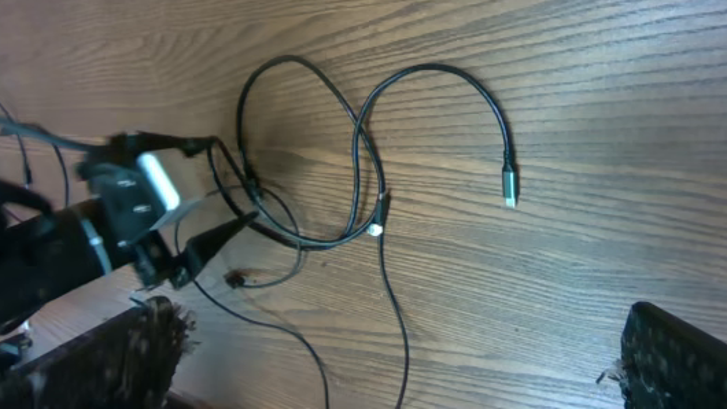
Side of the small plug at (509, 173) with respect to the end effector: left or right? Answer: Right.
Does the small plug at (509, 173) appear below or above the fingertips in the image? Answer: Above.
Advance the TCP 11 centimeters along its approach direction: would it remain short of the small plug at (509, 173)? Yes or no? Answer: Yes.
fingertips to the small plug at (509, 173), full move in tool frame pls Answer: Right 7.2 centimeters, then down 7.3 centimeters, then forward 22.1 centimeters.
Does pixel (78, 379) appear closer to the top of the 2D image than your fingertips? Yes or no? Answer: No.
